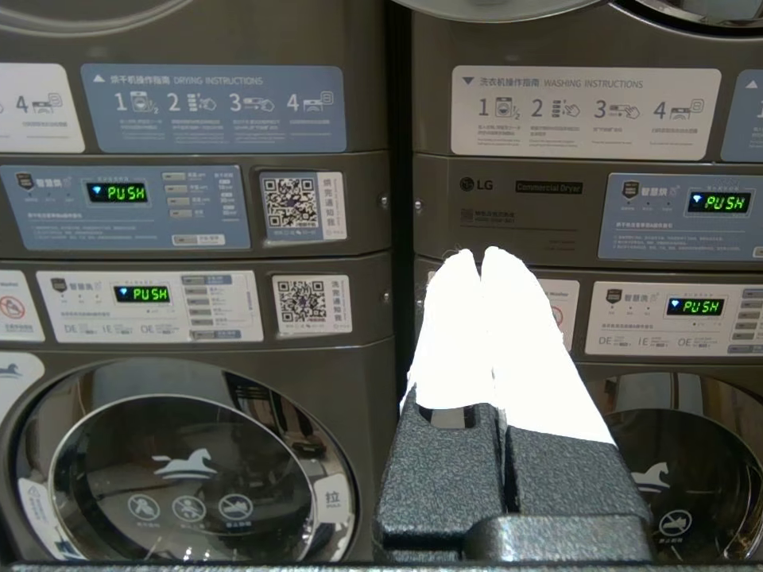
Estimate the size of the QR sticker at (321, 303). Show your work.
Real size: about 9.8 cm
Endpoints: (276, 305), (350, 303)
Size in pixels = sqrt((350 - 276)^2 + (305 - 303)^2) = 74 px
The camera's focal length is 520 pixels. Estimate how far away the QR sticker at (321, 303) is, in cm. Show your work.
Depth = focal length * real size / size in pixels = 520 * 9.8 / 74 = 68.9 cm
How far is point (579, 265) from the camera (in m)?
0.637
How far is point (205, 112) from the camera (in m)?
0.584
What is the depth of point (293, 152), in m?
0.610
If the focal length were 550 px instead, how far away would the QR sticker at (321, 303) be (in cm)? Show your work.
Depth = focal length * real size / size in pixels = 550 * 9.8 / 74 = 72.8 cm
